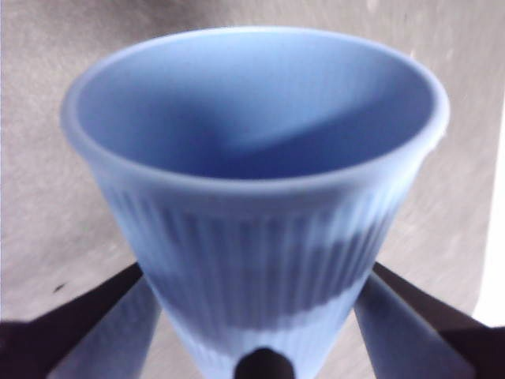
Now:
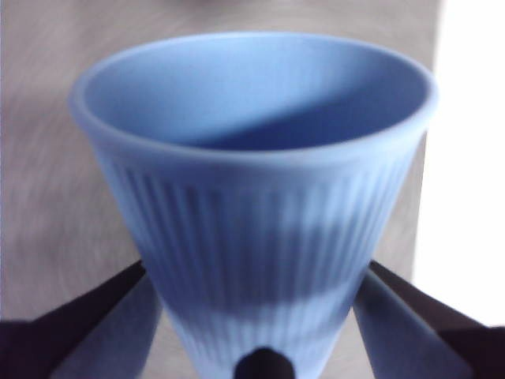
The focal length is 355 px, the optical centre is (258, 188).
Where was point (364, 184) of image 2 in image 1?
moved
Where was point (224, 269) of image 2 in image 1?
moved
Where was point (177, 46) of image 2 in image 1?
moved
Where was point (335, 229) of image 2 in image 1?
moved
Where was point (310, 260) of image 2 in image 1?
moved
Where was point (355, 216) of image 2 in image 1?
moved
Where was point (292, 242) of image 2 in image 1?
moved
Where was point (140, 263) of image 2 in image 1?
on the gripper
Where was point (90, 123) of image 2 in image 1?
moved
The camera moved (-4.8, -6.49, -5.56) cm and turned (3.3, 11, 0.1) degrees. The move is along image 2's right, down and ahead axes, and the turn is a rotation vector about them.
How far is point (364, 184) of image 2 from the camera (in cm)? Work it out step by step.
In image 1: it moved, so can't triangulate
Depth ≈ 6.1 cm
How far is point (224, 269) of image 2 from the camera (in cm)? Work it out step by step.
In image 1: it moved, so can't triangulate
Depth ≈ 7.0 cm
